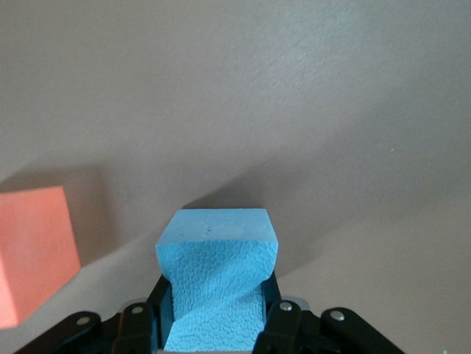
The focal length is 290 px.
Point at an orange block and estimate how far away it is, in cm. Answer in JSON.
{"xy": [40, 259], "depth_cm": 16.6}
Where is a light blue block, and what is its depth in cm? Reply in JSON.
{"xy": [216, 254], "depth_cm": 12.9}
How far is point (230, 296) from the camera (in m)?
0.13
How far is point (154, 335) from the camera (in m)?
0.10
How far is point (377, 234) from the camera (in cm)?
20.1
